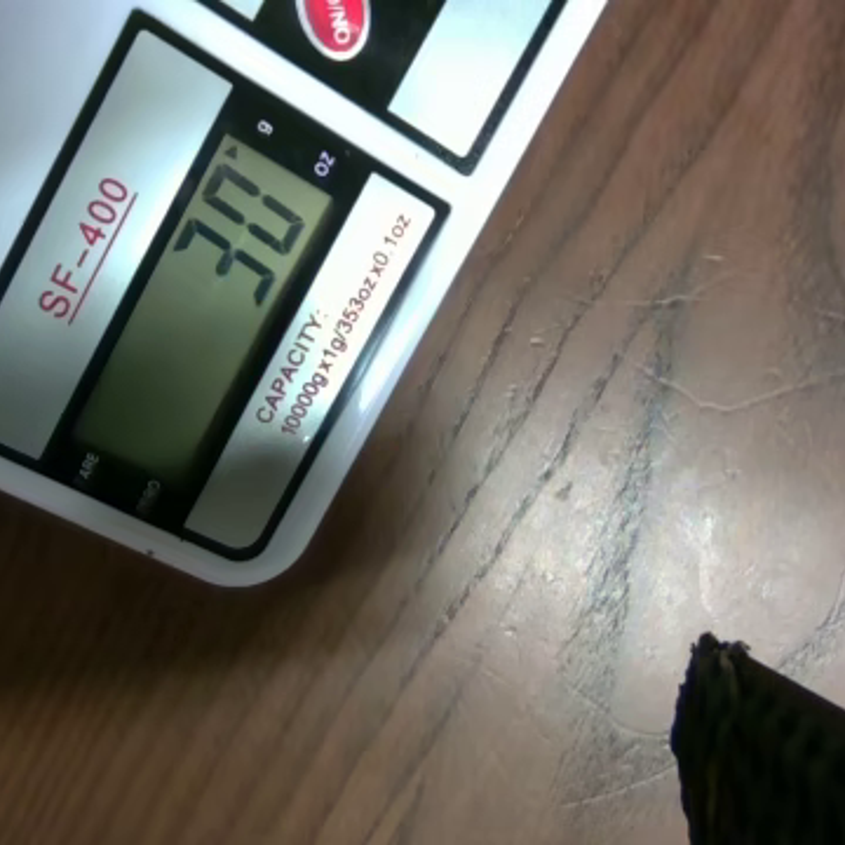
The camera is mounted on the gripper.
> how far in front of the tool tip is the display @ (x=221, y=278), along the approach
It's 4.7cm.
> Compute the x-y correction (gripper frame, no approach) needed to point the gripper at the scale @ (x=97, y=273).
Move the gripper 3.4cm left and 4.2cm up.
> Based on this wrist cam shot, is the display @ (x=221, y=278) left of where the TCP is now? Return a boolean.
True
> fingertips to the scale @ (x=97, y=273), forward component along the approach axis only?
4.3cm in the pointing direction.
